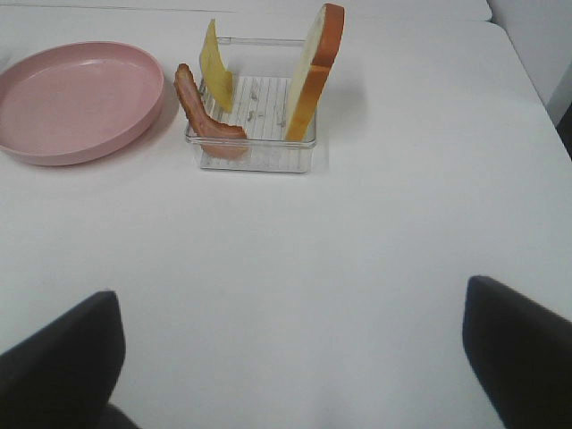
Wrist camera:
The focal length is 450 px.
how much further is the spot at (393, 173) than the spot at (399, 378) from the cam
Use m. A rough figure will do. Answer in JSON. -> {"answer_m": 0.14}
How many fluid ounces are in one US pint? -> 16 US fluid ounces.
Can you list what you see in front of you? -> I see a white table, a pink plate, and a clear container holding a sausage, a yellow slice-like item and a brown-edged slice that looks like bread, plus dark gripper fingers at the edges.
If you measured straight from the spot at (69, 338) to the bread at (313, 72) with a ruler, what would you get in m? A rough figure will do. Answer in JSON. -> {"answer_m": 0.38}
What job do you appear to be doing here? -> It looks like I'm handling toy-like food items, perhaps moving them between the clear container and the plate, though one photo doesn't confirm it.
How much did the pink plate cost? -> I can't tell its price from a photo.
